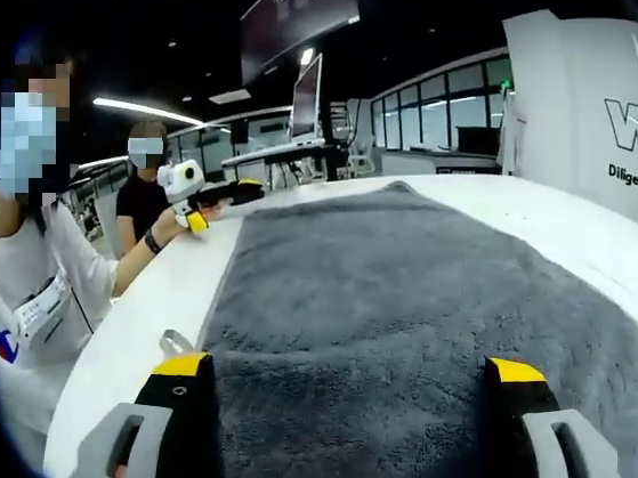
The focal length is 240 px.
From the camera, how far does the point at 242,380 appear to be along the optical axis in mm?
112

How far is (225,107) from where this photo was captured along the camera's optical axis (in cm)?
531.4

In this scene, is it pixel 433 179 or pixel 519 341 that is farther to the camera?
pixel 433 179

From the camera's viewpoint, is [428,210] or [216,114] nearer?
[428,210]

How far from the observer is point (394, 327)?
138 mm

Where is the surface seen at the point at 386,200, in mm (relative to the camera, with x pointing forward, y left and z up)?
(416, -119, 70)

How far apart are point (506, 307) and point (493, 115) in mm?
4056

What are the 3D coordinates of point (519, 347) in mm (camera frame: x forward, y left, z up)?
(94, -117, -63)

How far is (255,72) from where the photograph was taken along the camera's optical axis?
0.72 m

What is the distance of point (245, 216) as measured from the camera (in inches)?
17.38

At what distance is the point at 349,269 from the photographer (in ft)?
0.71

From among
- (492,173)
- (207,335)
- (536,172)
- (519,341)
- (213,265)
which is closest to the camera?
(519,341)

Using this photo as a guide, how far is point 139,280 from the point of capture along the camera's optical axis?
0.858 ft

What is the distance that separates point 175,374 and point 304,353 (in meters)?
0.08

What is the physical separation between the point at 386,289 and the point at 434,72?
5.29m

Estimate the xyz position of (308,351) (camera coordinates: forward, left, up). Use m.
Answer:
(0.130, 0.007, -0.066)

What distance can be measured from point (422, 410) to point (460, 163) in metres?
2.49

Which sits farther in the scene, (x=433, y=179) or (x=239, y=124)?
(x=239, y=124)

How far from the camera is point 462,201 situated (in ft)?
1.34

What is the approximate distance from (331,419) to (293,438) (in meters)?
0.02

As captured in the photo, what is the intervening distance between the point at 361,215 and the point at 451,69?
4762mm

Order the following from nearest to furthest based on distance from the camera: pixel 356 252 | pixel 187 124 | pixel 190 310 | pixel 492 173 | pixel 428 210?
pixel 190 310 → pixel 356 252 → pixel 428 210 → pixel 492 173 → pixel 187 124

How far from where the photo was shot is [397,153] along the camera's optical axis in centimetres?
265.8
